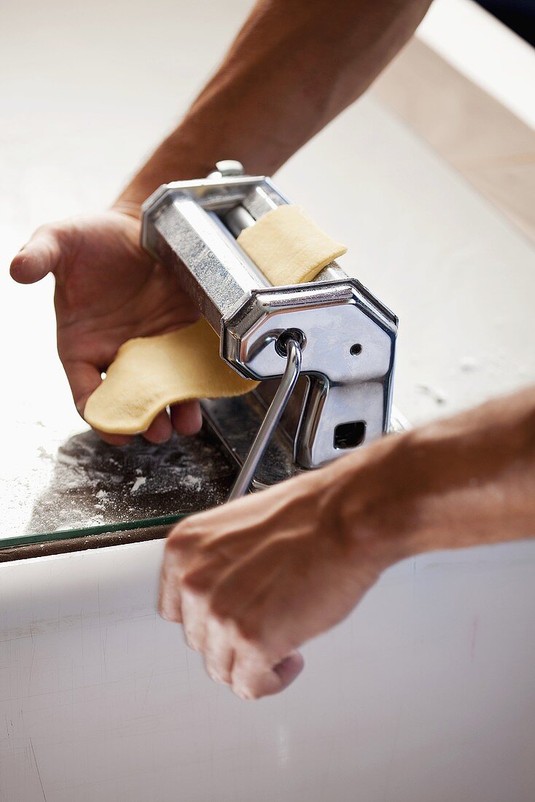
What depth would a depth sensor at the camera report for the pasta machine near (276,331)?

0.855 m

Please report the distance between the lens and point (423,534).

0.748 m

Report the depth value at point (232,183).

1.039 m

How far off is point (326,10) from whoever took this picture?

1.173 m

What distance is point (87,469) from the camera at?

0.957 m

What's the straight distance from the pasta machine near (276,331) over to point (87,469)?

0.191 m

